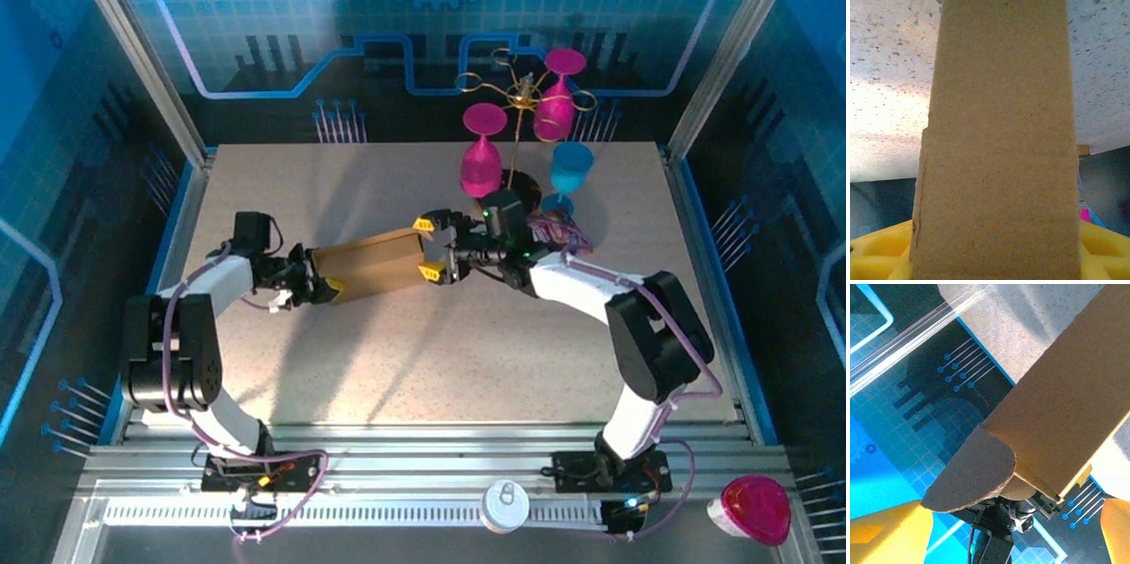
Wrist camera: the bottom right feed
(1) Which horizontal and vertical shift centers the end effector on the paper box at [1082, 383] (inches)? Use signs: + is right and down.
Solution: [1.0, -1.9]
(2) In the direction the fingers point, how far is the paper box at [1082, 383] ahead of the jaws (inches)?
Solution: 0.7
